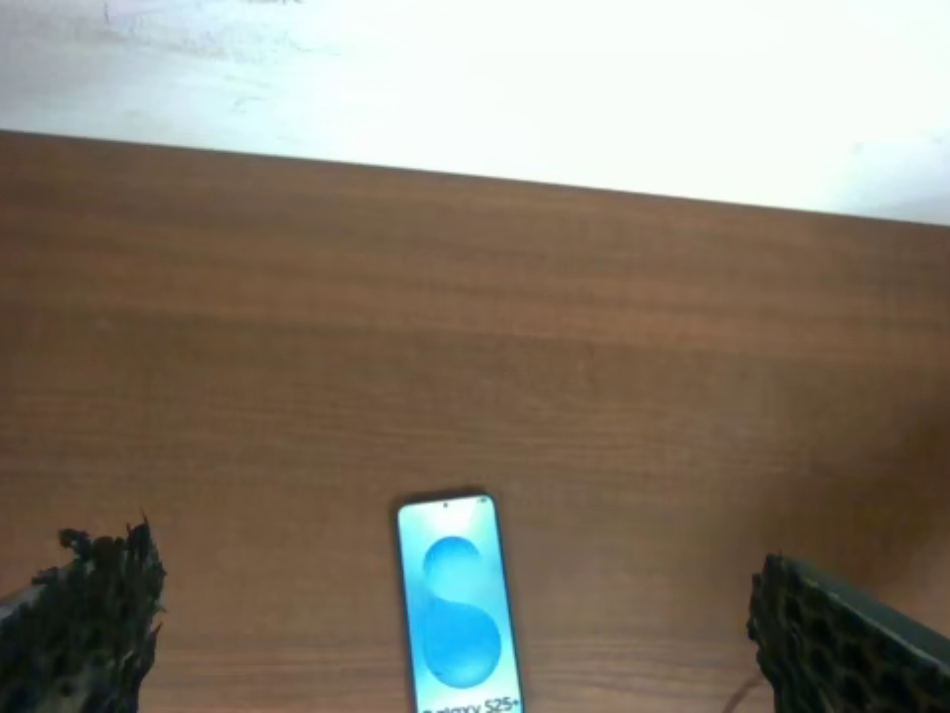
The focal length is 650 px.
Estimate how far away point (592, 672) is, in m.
0.464
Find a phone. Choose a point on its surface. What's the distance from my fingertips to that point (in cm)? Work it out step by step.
Where the fingertips would meet: pixel (461, 585), depth ≈ 9.5 cm
Phone: pixel (464, 662), depth ≈ 44.8 cm
Forward = object depth - fingertip depth = 44.8 - 9.5 = 35.3 cm
Right of the fingertips ≈ -0.2 cm
Down from the fingertips ≈ 17.9 cm
Straight-line distance = sqrt(forward^2 + right^2 + down^2) = sqrt(35.3^2 + (-0.2)^2 + 17.9^2) = 39.6 cm
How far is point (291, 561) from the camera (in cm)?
45.9
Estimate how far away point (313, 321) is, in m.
0.512
